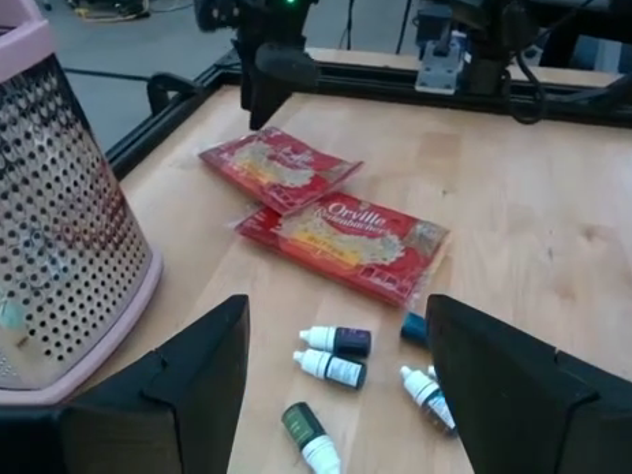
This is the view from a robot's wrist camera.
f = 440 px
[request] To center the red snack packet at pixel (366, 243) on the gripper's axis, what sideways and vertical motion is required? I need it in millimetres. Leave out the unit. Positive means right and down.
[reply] [48, 79]
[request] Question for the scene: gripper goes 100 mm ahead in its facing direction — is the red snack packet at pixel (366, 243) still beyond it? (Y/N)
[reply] Y.
